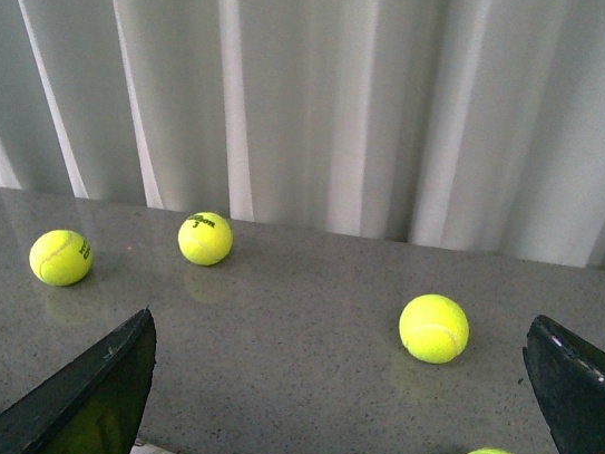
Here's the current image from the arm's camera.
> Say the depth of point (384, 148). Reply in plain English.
The camera is 59.7 centimeters from point (384, 148).
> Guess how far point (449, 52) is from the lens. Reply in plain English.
53.3 centimeters, roughly.
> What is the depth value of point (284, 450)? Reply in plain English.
37.2 centimeters, roughly.
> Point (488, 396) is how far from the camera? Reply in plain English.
About 42.3 centimeters from the camera.
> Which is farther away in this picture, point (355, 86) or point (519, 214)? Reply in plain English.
Point (519, 214) is farther.
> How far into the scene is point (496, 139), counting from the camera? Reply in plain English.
It's about 57.2 centimeters away.
